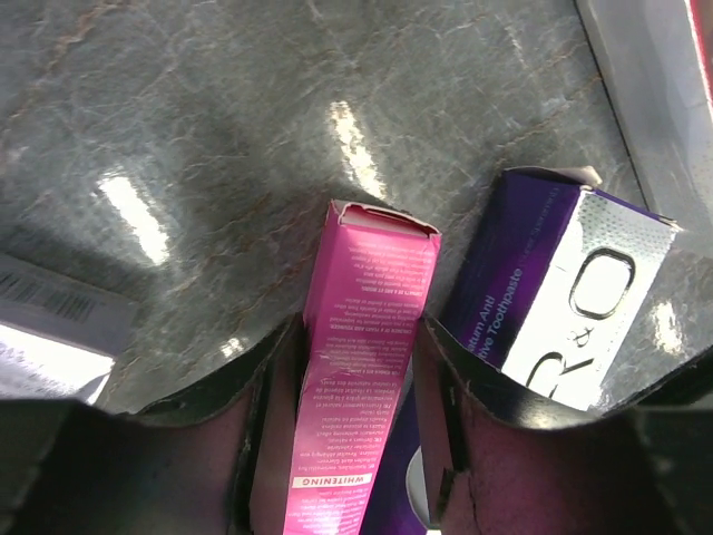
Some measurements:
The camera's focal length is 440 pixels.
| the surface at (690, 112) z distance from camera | 14 centimeters |
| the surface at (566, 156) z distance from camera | 17 centimeters |
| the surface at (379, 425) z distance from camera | 14 centimeters |
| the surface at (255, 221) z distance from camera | 15 centimeters |
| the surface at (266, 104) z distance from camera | 13 centimeters |
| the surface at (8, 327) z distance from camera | 10 centimeters |
